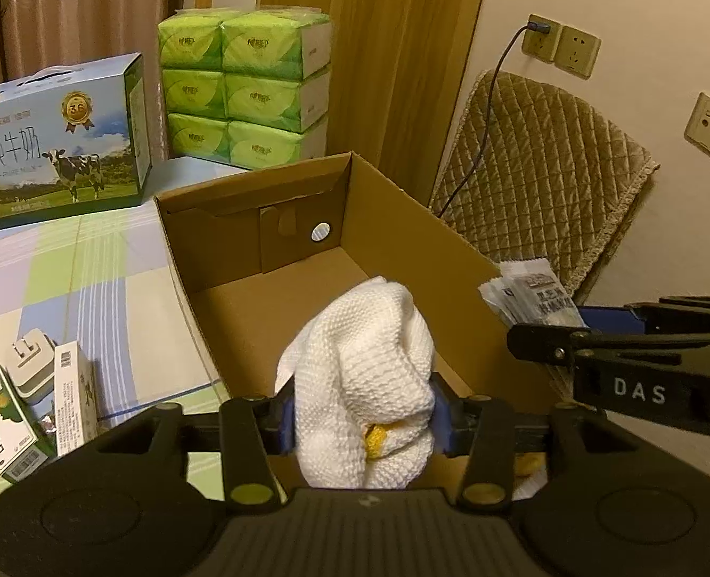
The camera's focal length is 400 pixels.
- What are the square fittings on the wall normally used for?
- They are sockets for plugging in electrical devices.
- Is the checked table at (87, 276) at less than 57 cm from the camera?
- yes
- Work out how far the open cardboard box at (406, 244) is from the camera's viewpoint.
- Somewhere near 37.3 cm.
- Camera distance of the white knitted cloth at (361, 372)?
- It's 11.9 cm away.
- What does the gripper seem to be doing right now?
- It seems to be holding a white knitted item over an open cardboard box, either putting it in or taking it out.
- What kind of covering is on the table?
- The table has a checked cloth in pastel colours such as blue, green and purple.
